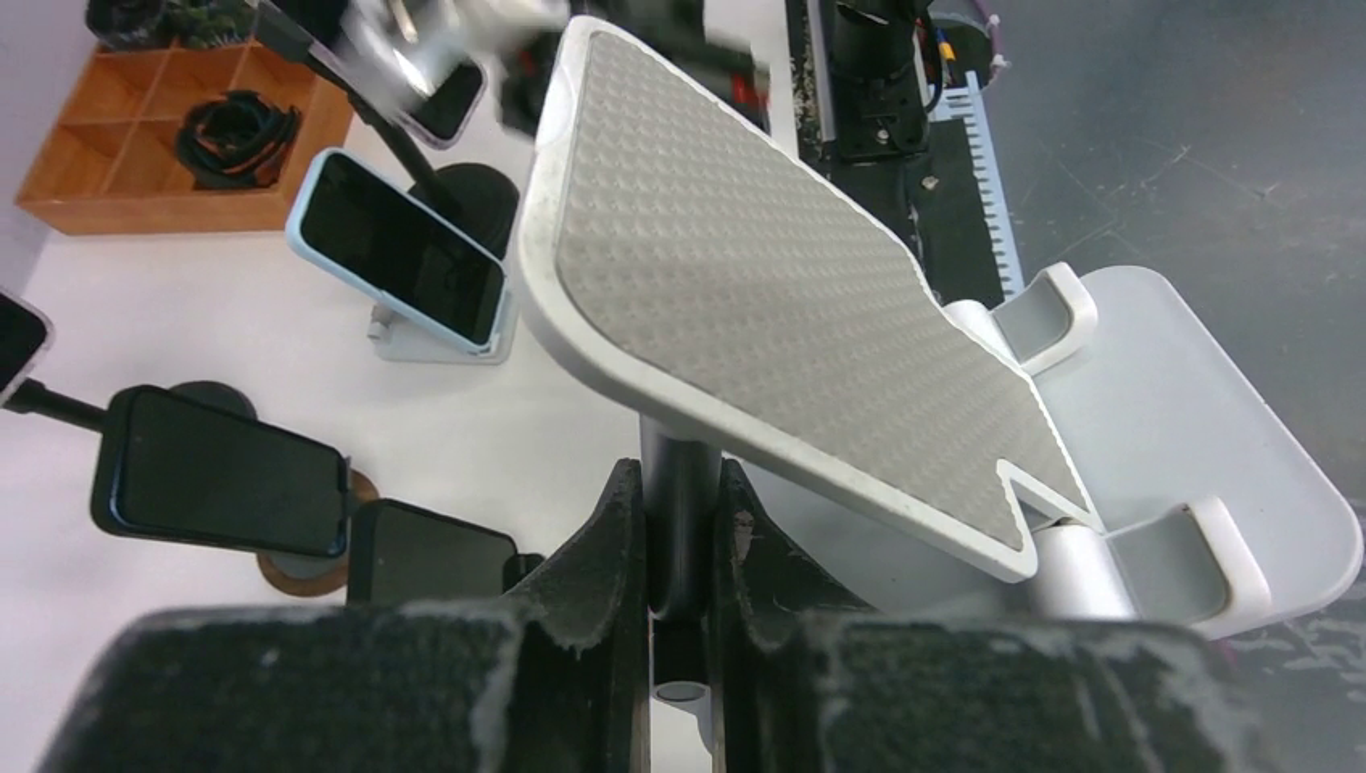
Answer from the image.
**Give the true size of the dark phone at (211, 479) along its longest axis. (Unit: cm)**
14.4 cm

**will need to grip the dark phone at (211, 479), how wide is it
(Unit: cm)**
7.2 cm

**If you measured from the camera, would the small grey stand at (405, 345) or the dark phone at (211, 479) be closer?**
The dark phone

